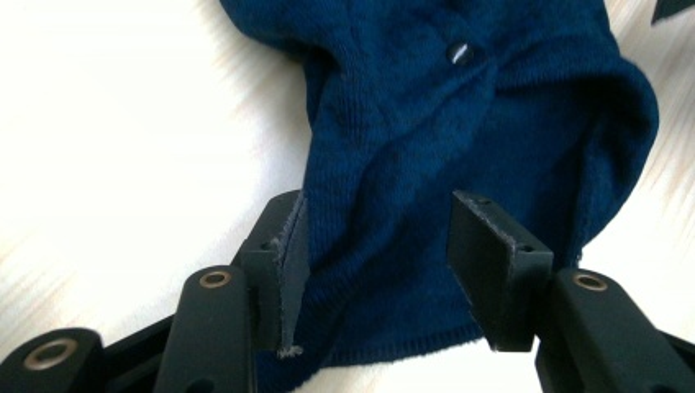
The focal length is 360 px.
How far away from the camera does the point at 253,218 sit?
0.580 feet

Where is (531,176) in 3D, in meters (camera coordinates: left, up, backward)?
(-0.099, 0.011, -0.191)

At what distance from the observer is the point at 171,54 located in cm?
19.8

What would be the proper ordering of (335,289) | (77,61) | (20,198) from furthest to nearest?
(77,61) → (20,198) → (335,289)

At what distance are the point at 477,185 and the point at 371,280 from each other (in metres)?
0.075

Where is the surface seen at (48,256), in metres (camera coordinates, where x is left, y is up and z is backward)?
(0.140, -0.028, -0.165)

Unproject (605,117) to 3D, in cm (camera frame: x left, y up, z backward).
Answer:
(-14.0, 4.3, -19.2)

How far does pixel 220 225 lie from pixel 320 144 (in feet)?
0.213

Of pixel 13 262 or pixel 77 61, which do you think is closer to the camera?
pixel 13 262

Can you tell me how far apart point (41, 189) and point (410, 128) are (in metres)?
0.181

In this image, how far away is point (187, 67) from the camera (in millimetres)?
196

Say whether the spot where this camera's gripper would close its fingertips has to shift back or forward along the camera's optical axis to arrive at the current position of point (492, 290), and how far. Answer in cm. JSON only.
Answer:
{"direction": "back", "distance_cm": 3.5}

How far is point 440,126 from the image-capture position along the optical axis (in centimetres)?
17.4

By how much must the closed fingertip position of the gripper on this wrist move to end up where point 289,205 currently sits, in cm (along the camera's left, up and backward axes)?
(2.5, 0.5, 1.8)

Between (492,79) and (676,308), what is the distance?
0.151 metres

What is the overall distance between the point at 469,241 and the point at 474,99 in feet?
0.382

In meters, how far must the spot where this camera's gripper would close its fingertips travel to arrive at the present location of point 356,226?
0.049

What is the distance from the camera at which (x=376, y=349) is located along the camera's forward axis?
0.533 feet

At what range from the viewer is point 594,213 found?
179 mm

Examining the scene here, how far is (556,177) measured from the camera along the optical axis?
0.624 feet

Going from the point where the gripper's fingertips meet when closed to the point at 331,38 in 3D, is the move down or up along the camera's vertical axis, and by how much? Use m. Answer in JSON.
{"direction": "up", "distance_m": 0.080}

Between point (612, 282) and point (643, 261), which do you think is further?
point (643, 261)

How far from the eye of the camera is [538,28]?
189 millimetres

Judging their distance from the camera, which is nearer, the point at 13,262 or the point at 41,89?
the point at 13,262

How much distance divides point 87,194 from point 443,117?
0.589ft

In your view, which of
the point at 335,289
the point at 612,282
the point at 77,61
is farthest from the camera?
the point at 77,61

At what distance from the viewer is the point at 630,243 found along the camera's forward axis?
0.189m
